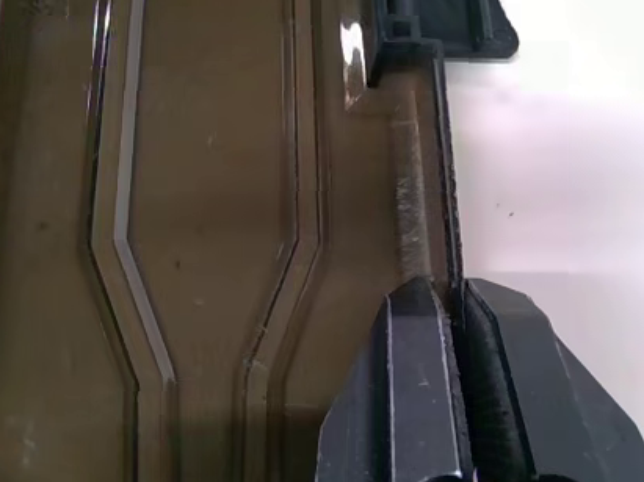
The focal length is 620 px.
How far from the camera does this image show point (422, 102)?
0.112 m

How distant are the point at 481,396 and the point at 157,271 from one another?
5.9 cm

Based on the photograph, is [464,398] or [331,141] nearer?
[464,398]

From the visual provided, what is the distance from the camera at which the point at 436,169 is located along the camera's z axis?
10.7cm

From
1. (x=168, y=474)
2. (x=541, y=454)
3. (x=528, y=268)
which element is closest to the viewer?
(x=541, y=454)

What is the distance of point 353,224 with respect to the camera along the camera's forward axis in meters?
0.107

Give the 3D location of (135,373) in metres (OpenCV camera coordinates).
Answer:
(-0.029, 0.021, 0.099)

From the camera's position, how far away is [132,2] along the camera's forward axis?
12.5 centimetres

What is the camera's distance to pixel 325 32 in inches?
4.74

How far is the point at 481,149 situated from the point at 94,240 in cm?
7.6

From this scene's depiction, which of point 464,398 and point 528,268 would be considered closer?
point 464,398

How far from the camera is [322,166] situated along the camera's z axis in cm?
11.1

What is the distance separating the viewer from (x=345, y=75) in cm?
11.6

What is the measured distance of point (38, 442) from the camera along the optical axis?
96 mm

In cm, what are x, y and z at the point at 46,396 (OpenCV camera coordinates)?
(-4.3, 2.5, 9.9)

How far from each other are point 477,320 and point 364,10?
2.67 inches

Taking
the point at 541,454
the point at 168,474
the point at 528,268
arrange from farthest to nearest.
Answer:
the point at 528,268
the point at 168,474
the point at 541,454

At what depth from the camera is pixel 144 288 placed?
0.104 m

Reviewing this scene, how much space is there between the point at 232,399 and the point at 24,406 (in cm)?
3.3

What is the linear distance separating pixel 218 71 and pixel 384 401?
0.077 metres

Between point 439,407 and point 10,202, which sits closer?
point 439,407

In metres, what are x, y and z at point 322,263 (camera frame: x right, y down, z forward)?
(0.000, 0.004, 0.105)

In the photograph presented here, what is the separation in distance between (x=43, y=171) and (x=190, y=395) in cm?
4.8
